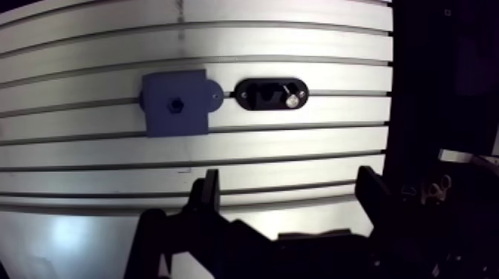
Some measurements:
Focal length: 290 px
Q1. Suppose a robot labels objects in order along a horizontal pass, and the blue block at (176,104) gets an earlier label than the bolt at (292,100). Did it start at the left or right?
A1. Left

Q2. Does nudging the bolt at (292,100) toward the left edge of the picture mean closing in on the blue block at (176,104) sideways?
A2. Yes

